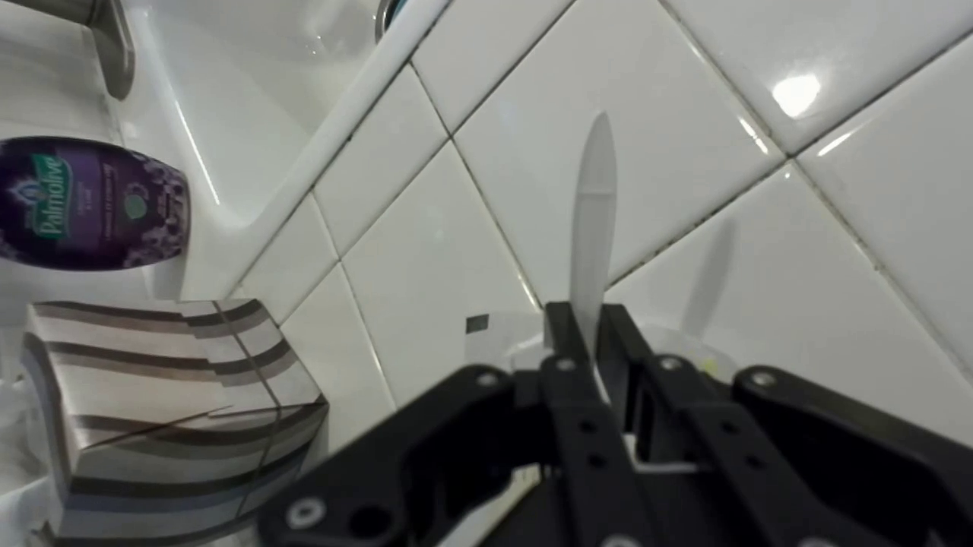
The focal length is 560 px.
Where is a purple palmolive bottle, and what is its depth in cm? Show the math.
Position in the image: (91, 203)
Endpoints: (95, 140), (95, 270)
Apparent size = 270 − 140 = 130 px
True size ≈ 10.2 cm
Depth = focal length × true size / apparent size = 560 × 10.2 / 130 = 43.9 cm
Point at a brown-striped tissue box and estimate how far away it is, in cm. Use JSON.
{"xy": [167, 425], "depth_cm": 28.1}
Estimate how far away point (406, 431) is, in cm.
10.2
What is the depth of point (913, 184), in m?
0.167
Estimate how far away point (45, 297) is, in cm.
46.1
